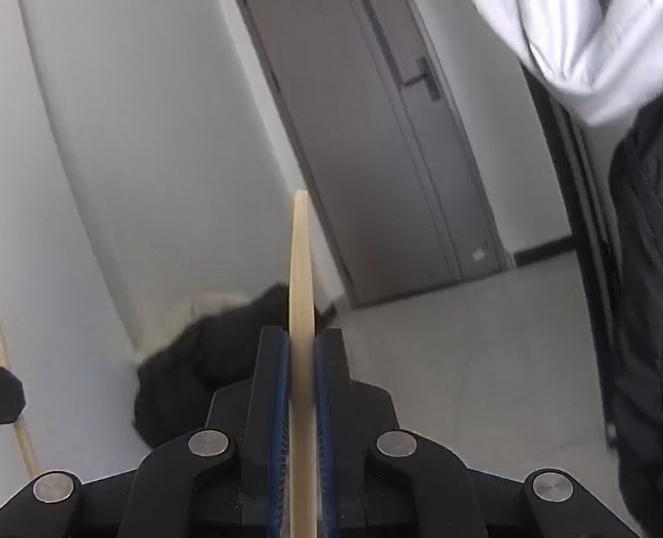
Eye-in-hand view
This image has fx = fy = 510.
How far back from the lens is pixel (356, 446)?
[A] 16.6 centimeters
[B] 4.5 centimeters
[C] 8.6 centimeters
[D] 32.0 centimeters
[C] 8.6 centimeters

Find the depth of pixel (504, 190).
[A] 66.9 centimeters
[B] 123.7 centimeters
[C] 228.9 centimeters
[C] 228.9 centimeters

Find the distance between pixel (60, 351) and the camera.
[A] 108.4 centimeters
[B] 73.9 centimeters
[A] 108.4 centimeters

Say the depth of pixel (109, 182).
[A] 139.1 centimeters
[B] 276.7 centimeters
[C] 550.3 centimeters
[A] 139.1 centimeters

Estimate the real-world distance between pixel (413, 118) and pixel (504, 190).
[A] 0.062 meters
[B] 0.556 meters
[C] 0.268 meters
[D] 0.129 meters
[B] 0.556 meters

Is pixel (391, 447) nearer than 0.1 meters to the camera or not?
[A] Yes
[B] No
[A] Yes

